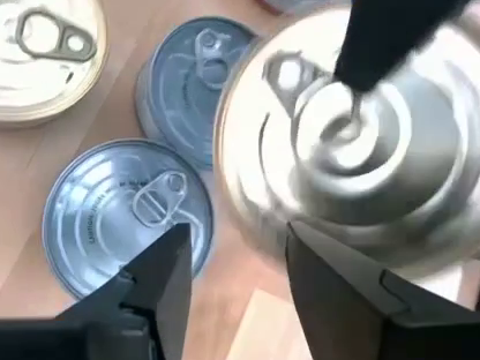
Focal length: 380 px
**Question:** If the gripper moves 3.6cm straight forward, do its fingertips overshoot the position level with the silver-blue tin at (129, 190)?
**Answer:** No.

**Question:** Would the silver-blue tin at (129, 190) be described as being to the right of the gripper?
**Answer:** No.

